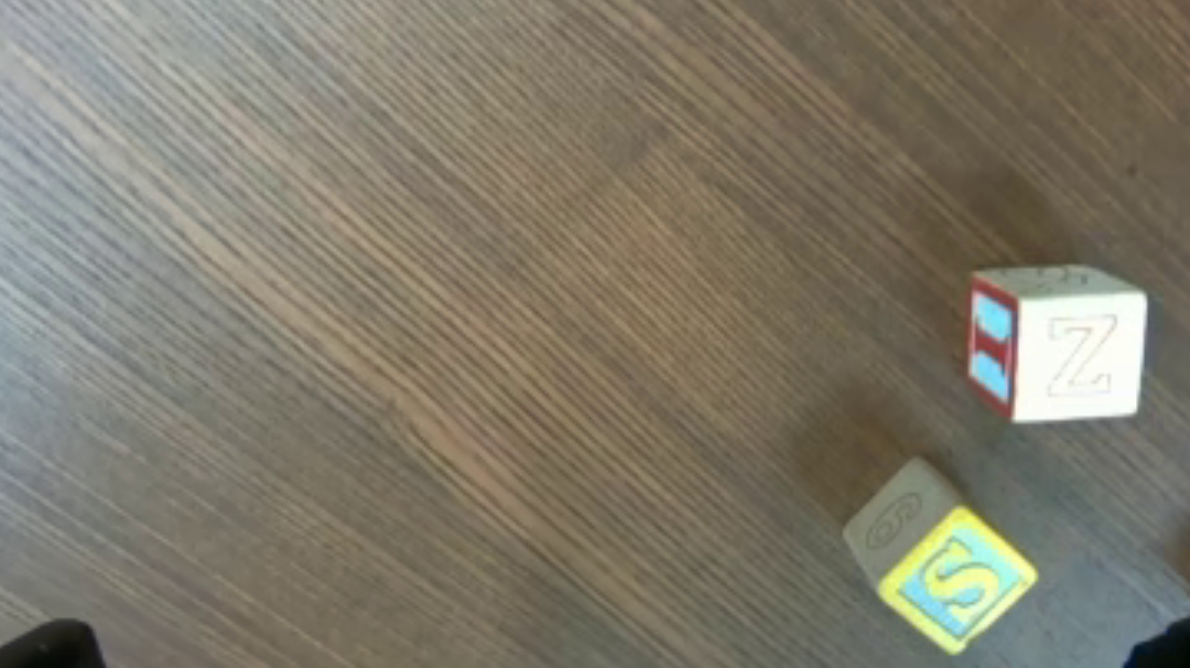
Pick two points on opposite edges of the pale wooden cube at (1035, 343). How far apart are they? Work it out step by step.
Real size: about 3.8 cm
Edge pixels: (970, 343), (1142, 343)
Size in pixels = 1142 - 970 = 172 px
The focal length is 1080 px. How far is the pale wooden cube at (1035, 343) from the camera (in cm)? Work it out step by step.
Depth = focal length * real size / size in pixels = 1080 * 3.8 / 172 = 23.9 cm
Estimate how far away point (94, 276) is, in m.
0.252
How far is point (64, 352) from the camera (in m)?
0.255
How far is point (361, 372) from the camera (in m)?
0.262
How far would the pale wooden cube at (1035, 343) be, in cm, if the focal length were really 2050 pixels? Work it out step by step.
Depth = focal length * real size / size in pixels = 2050 * 3.8 / 172 = 45.3 cm
